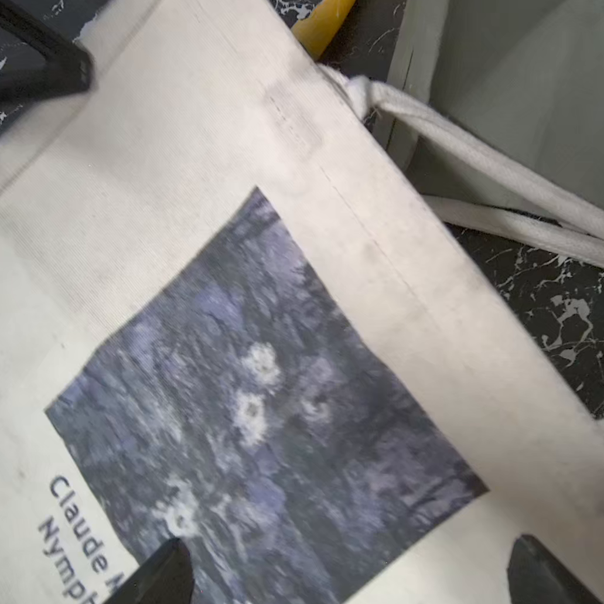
### If this photo were printed on thin paper, held up to a light and viewed from the back, on which side would the canvas bag located at (194, 340) be: left or right?
right

### Of the two upright gridlines in a rule-of-thirds overlay, which one, left or right, is more distant from the canvas bag located at (194, 340)?
right

